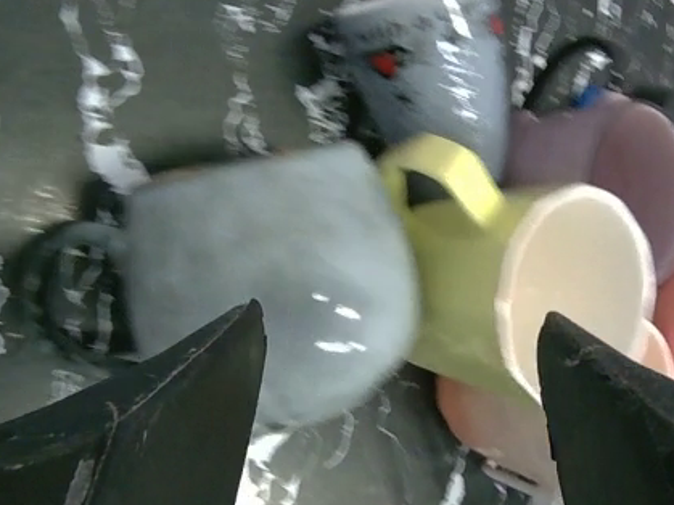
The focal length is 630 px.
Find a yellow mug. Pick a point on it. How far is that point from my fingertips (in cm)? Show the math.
Where the fingertips would meet: at (397, 324), depth ≈ 14.9 cm
Yellow mug: at (515, 256), depth ≈ 20.5 cm
Ahead = object depth − fingertip depth = 20.5 − 14.9 = 5.6 cm
Right of the fingertips ≈ 3.8 cm
Down from the fingertips ≈ -1.5 cm
Total distance = √(ahead² + right² + down²) = √(5.6² + 3.8² + (-1.5)²) = 6.9 cm
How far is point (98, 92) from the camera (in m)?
0.231
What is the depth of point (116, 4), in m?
0.234
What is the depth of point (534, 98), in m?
0.338
